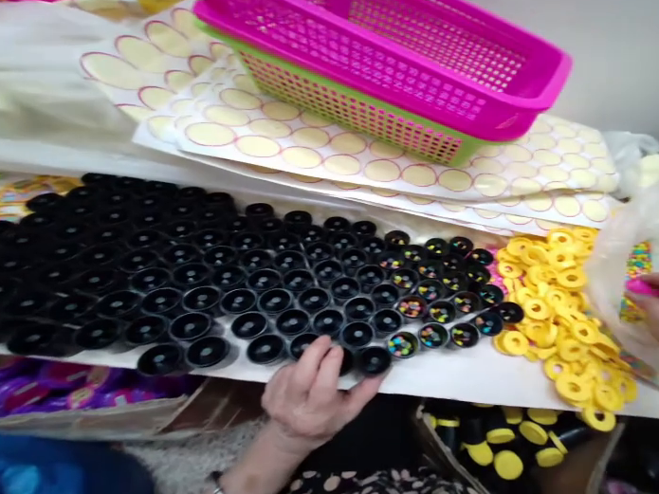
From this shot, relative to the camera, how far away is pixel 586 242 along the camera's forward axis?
0.305m

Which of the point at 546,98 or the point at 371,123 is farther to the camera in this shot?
the point at 371,123

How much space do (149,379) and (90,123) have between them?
402 millimetres

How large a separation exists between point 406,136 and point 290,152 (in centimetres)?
12.6

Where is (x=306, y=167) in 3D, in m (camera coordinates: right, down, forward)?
(-0.022, -0.112, 0.331)

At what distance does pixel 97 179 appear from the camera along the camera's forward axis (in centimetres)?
42.1

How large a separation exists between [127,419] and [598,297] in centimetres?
58.3

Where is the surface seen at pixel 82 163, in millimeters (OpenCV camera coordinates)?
(-272, -131, 435)

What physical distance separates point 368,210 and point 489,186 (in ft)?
0.485

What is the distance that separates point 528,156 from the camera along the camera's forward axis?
344 millimetres

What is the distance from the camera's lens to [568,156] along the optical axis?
339 millimetres

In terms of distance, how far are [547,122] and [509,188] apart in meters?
0.206

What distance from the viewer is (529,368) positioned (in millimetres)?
290

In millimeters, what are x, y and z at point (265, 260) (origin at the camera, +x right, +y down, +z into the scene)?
(-63, 17, 353)

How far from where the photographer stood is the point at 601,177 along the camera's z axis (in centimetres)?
31.4

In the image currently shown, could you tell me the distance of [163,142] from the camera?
0.333 m

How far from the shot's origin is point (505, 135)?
241 millimetres

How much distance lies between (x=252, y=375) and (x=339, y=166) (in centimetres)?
28.3

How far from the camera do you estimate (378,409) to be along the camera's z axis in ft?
1.291

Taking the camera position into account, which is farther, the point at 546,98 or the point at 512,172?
the point at 512,172
